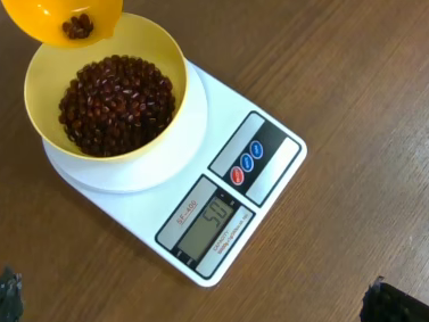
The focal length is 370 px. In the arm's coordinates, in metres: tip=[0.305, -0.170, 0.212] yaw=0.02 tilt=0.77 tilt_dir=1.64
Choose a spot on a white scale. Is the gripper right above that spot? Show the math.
White scale: pixel (208, 202)
Spot straight below the gripper: (208, 291)
Error right in the picture ≈ 0.000 m
Error up in the picture ≈ 0.070 m
Picture right, in the arm's axes = (cos(yaw), sin(yaw)) = (cos(0.02), sin(0.02)) = (1.000, 0.020)
Picture up, in the arm's axes = (-sin(yaw), cos(yaw)) = (-0.020, 1.000)
Move = error right × picture right + error up × picture up = 0.000 × (1.000, 0.020) + 0.070 × (-0.020, 1.000) = (-0.001, 0.070) m
Target = tip + move = (0.305, -0.170) + (-0.001, 0.070) = (0.304, -0.100) m
Distance to move = √((-0.001)² + 0.070²) = 0.070 m
Lined up (within 0.02 m)? 0.070 ≥ 0.02, so no
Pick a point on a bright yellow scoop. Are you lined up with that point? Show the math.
Bright yellow scoop: pixel (58, 4)
Spot straight below the gripper: (208, 291)
Error right in the picture ≈ -0.089 m
Error up in the picture ≈ 0.167 m
Picture right, in the arm's axes = (cos(yaw), sin(yaw)) = (cos(0.02), sin(0.02)) = (1.000, 0.020)
Picture up, in the arm's axes = (-sin(yaw), cos(yaw)) = (-0.020, 1.000)
Move = error right × picture right + error up × picture up = -0.089 × (1.000, 0.020) + 0.167 × (-0.020, 1.000) = (-0.092, 0.165) m
Target = tip + move = (0.305, -0.170) + (-0.092, 0.165) = (0.213, -0.005) m
Distance to move = √((-0.092)² + 0.165²) = 0.189 m
Lined up (within 0.02 m)? 0.189 ≥ 0.02, so no
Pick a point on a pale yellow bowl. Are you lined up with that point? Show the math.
Pale yellow bowl: pixel (118, 106)
Spot straight below the gripper: (208, 291)
Error right in the picture ≈ -0.072 m
Error up in the picture ≈ 0.141 m
Picture right, in the arm's axes = (cos(yaw), sin(yaw)) = (cos(0.02), sin(0.02)) = (1.000, 0.020)
Picture up, in the arm's axes = (-sin(yaw), cos(yaw)) = (-0.020, 1.000)
Move = error right × picture right + error up × picture up = -0.072 × (1.000, 0.020) + 0.141 × (-0.020, 1.000) = (-0.075, 0.140) m
Target = tip + move = (0.305, -0.170) + (-0.075, 0.140) = (0.230, -0.030) m
Distance to move = √((-0.075)² + 0.140²) = 0.159 m
Lined up (within 0.02 m)? 0.159 ≥ 0.02, so no
